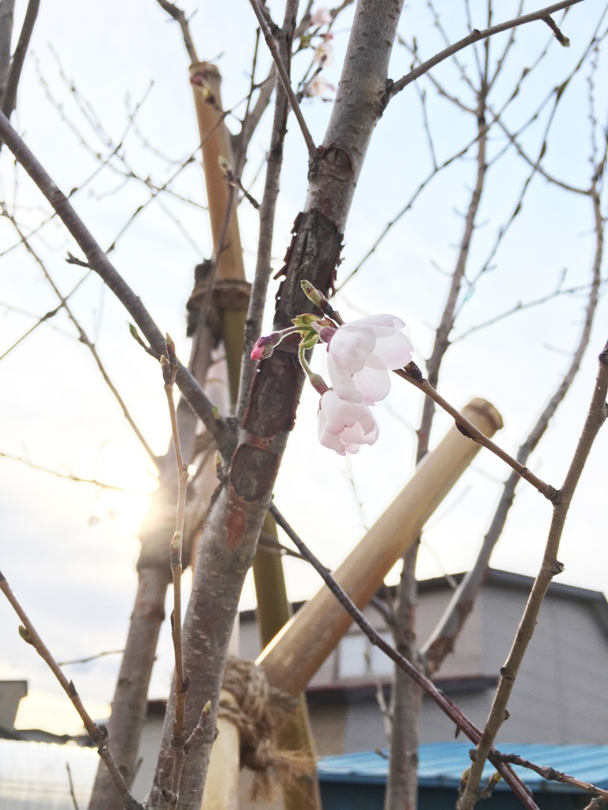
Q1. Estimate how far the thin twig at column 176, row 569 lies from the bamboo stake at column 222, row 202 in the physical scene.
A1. Roughly 76.4 cm

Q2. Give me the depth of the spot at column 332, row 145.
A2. Roughly 79.5 cm

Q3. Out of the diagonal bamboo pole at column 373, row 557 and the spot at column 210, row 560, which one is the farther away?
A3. The diagonal bamboo pole at column 373, row 557

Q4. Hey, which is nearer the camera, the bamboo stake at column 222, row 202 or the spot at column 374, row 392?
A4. The spot at column 374, row 392

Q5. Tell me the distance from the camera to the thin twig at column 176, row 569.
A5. Roughly 59.7 cm

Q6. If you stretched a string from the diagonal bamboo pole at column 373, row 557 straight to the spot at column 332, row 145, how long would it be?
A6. Roughly 41.2 cm

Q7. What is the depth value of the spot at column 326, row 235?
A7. Roughly 77.8 cm

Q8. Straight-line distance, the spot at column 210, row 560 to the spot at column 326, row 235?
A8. Roughly 26.4 cm

